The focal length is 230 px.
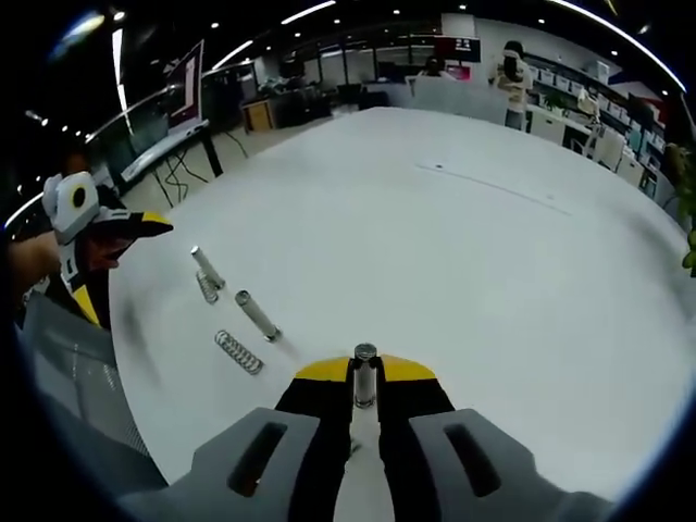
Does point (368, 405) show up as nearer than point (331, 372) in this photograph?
No

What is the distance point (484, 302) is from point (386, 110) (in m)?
0.977

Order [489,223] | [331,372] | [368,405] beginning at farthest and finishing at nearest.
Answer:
[489,223]
[368,405]
[331,372]

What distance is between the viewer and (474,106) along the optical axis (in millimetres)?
822

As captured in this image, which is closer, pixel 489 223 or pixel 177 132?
pixel 489 223

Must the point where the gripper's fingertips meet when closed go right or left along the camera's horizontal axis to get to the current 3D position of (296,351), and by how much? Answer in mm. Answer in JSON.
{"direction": "left", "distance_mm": 53}

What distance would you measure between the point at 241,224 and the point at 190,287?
0.414ft

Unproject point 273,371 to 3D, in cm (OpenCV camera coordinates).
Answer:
(-6.7, 9.1, 16.2)

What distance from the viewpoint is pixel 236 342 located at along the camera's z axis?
0.588 feet

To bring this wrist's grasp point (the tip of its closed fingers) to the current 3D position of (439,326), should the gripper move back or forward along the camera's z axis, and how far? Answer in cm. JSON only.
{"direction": "forward", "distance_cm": 5.1}

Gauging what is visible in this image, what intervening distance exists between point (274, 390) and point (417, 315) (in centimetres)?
13.2

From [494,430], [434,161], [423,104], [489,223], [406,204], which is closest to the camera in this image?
[494,430]

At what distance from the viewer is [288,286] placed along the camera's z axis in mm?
225

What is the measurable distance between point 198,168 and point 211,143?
273.3 centimetres

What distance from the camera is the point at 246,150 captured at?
3246mm

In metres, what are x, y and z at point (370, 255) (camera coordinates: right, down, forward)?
(0.015, -0.004, 0.244)

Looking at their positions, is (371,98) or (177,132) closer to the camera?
(177,132)

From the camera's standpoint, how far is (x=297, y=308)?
0.673 feet

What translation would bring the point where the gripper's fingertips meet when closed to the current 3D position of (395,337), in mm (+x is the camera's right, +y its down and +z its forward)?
(27, 1, 49)

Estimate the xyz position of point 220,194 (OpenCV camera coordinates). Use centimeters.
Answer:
(-29.6, -14.0, 42.5)

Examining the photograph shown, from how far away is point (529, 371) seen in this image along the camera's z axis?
5.15 inches

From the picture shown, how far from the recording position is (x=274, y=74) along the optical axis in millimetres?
3571

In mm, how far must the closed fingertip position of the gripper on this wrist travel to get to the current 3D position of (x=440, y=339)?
76

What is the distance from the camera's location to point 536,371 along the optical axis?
0.421ft

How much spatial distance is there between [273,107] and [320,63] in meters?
1.385

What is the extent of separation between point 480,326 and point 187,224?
1.594 feet

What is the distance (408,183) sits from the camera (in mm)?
350
